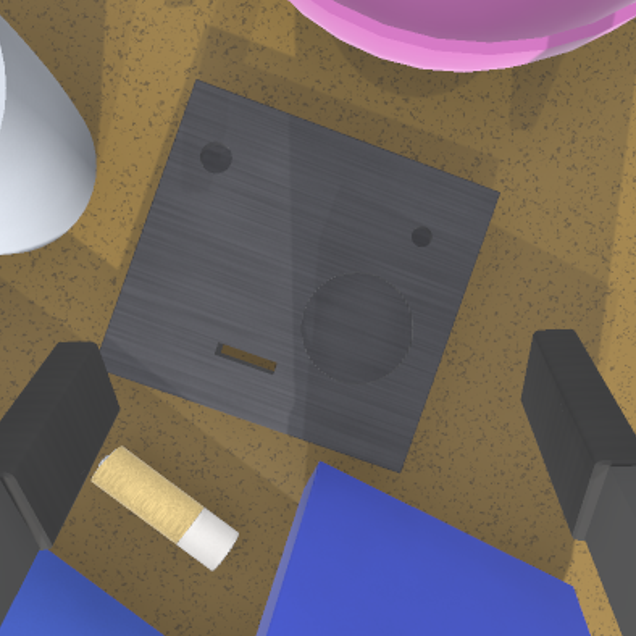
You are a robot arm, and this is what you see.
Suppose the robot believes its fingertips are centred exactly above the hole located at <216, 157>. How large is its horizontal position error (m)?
0.073
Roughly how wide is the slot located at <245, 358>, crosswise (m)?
0.004
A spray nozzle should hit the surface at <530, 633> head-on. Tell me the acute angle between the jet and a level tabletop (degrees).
20
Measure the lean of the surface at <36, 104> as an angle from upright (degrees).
2
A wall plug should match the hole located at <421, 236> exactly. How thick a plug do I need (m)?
0.007
